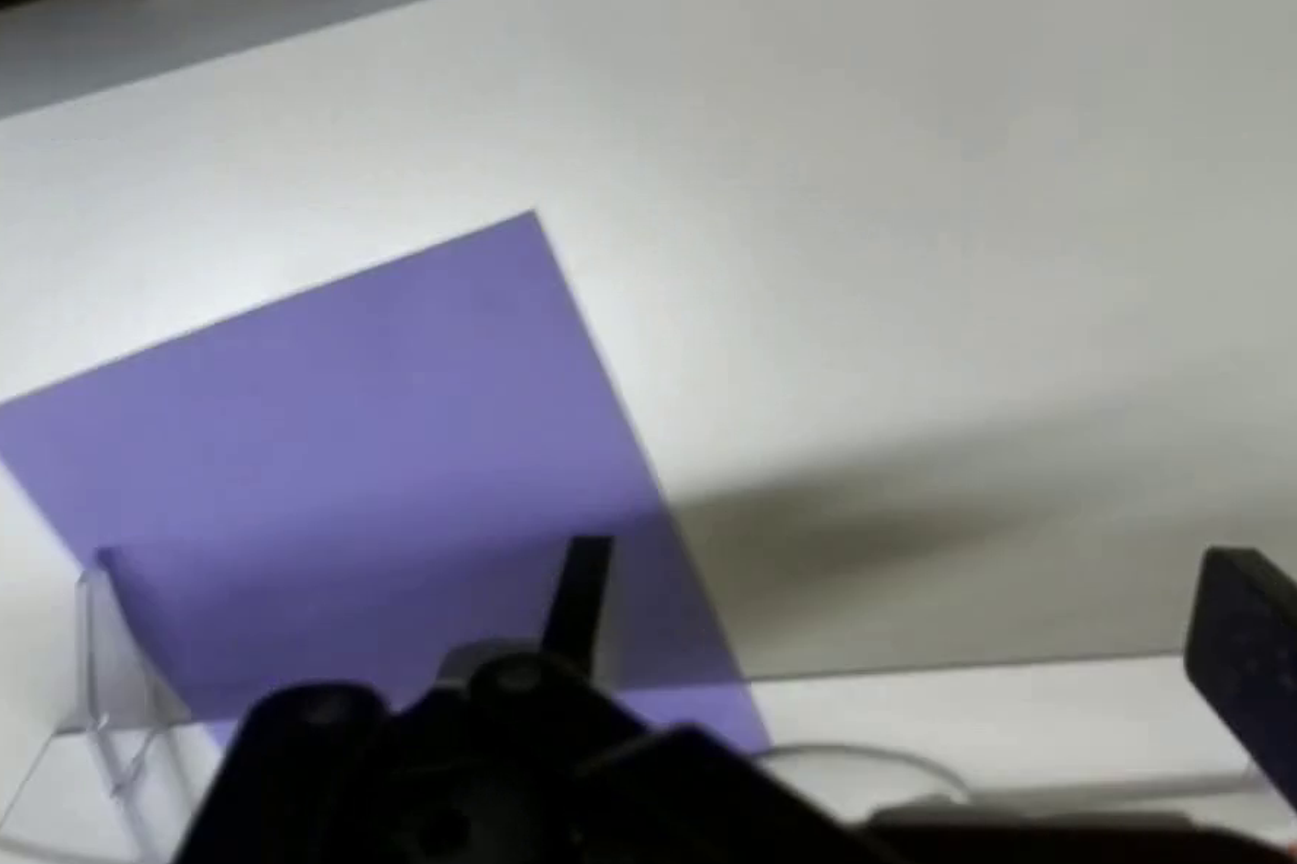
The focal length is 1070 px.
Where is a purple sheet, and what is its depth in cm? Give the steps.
Position in the image: (353, 425)
Edges: (151, 662), (652, 474)
Span in the image = √((652 − 151)² + (662 − 474)²) = 535 px
Real span ≈ 25.7 cm
Distance = focal length × real span ÷ span in the image = 1070 × 25.7 ÷ 535 = 51.4 cm
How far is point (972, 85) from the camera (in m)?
0.44
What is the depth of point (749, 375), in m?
0.49
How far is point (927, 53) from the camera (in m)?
0.43
